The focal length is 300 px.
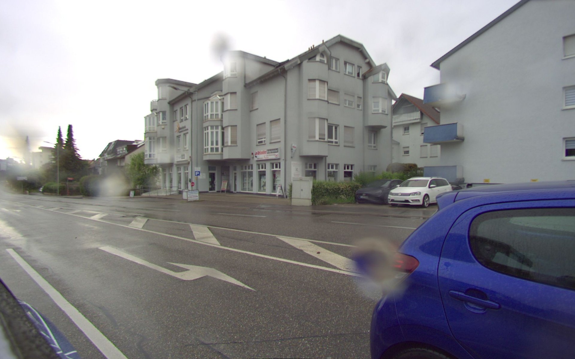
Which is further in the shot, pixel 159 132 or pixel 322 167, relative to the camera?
pixel 159 132

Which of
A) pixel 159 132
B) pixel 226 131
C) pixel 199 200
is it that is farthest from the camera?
pixel 159 132

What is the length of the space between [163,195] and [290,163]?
16.6m

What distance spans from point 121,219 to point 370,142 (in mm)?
25997

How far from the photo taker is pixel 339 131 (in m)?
25.5

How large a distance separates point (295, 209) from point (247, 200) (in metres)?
6.45

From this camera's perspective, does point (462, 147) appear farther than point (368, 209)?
Yes

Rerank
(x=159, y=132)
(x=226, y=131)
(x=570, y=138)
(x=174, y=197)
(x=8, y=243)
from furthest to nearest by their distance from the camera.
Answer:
(x=159, y=132) > (x=174, y=197) > (x=226, y=131) > (x=570, y=138) > (x=8, y=243)

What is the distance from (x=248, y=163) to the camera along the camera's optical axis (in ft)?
86.5

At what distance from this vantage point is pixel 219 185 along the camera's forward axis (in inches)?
1181

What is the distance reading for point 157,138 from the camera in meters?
34.2

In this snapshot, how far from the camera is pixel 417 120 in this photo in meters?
37.8

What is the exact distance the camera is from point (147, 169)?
131 feet

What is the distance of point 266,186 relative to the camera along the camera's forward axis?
24.1m

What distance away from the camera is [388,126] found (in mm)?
29746

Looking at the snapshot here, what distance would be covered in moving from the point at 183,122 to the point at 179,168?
4870mm

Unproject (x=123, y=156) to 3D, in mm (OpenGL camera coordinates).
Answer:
(-29714, 3999, -55632)

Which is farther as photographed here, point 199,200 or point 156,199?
point 156,199

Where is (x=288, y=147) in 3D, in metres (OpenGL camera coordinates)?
(0.41, 2.22, -22.01)

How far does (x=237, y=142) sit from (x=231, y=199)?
5.20 m

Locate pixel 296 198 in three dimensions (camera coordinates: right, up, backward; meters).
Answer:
(0.76, -1.09, -16.57)

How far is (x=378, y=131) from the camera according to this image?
28.7m

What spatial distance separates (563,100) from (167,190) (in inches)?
1353
